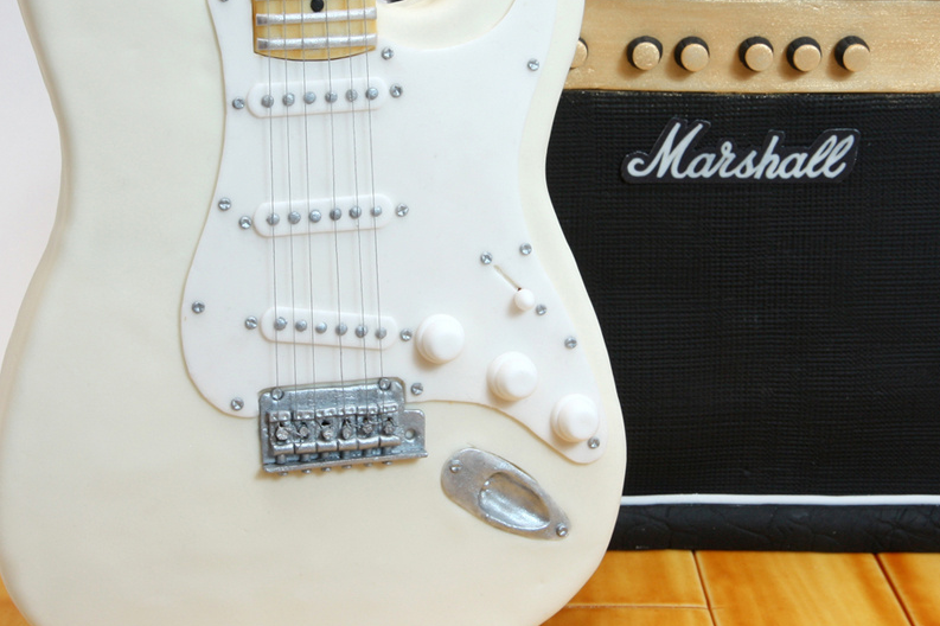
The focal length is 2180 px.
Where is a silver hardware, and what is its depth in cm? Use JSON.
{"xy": [339, 426], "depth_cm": 72.8}
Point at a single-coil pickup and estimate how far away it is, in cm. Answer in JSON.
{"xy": [315, 97], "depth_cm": 70.8}
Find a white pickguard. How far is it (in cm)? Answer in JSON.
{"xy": [395, 255], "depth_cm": 72.6}
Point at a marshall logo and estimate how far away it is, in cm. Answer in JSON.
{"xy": [741, 159], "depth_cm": 79.2}
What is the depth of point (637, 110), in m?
0.785
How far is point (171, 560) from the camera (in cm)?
72.5
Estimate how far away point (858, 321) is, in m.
0.814
